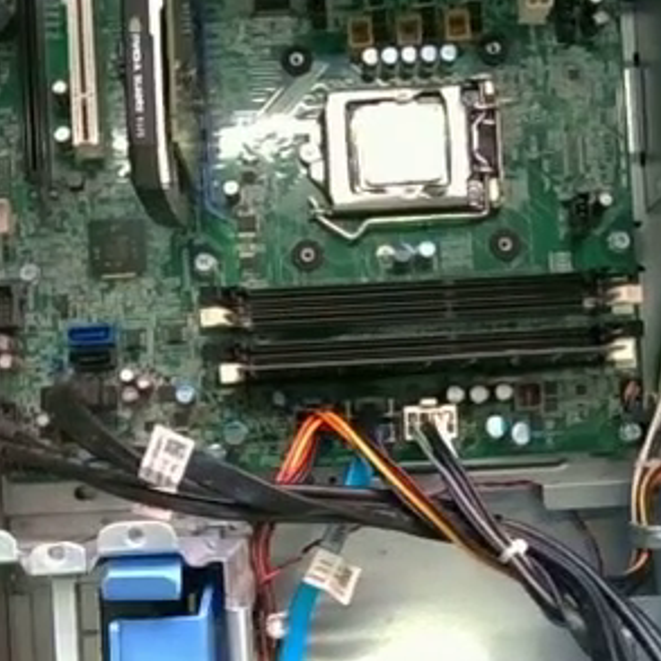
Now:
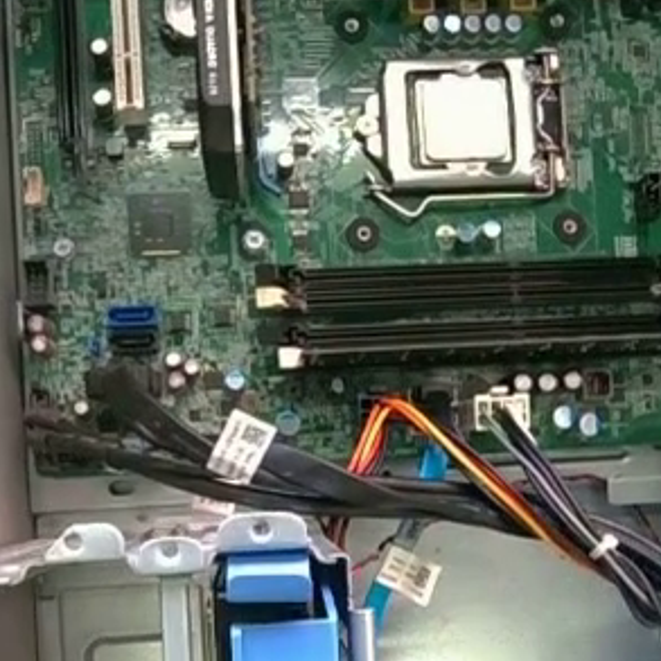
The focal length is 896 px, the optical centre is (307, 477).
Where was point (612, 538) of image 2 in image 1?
[522, 542]
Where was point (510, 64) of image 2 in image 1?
[447, 91]
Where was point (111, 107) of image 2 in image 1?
[70, 142]
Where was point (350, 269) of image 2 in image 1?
[294, 289]
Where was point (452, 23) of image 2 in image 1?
[389, 55]
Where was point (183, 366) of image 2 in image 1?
[136, 381]
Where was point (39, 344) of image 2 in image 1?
[5, 361]
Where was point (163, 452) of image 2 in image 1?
[101, 462]
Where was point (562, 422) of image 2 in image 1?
[495, 432]
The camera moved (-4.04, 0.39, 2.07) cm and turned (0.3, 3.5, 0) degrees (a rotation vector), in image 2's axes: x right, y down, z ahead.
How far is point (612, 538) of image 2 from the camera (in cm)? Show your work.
Same point in image 1: (522, 542)
Lens distortion: small
Corrected for the turn = (522, 542) rotated by (-0.3, -3.5, 0) degrees = (465, 546)
Disparity in x = 465 − 612 = -147 px
Pixels from centre = 465 − 307 = 158 px
Depth = (focal length × move right − pixels from centre × move ahead) ÷ disparity = (896 × (-4.04) − 158 × 2.07) ÷ (-147) = (-3619.84 − 327.06) ÷ (-147) = -3946.9 ÷ (-147) = 26.8 cm
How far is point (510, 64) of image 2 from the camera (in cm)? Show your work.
Same point in image 1: (447, 91)
Lens distortion: small
Corrected for the turn = (447, 91) rotated by (-0.3, -3.5, 0) degrees = (391, 99)
Disparity in x = 391 − 510 = -119 px
Pixels from centre = 391 − 307 = 84 px
Depth = (focal length × move right − pixels from centre × move ahead) ÷ disparity = (896 × (-4.04) − 84 × 2.07) ÷ (-119) = (-3619.84 − 173.88) ÷ (-119) = -3793.72 ÷ (-119) = 31.9 cm
